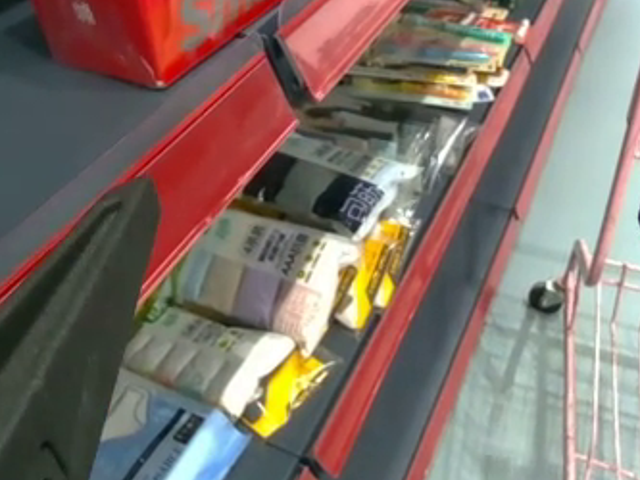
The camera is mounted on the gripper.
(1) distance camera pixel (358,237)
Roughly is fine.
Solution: 0.68 meters from the camera.
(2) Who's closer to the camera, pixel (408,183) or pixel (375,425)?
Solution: Pixel (408,183) is nearer.
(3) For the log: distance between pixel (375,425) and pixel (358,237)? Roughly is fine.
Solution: My estimate is 0.45 meters.
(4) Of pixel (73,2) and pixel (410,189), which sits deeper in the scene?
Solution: I'd go with pixel (410,189).
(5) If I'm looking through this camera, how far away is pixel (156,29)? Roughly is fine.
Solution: Roughly 0.25 meters from the viewpoint.
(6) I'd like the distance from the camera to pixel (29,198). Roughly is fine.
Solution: Depth: 0.23 meters.
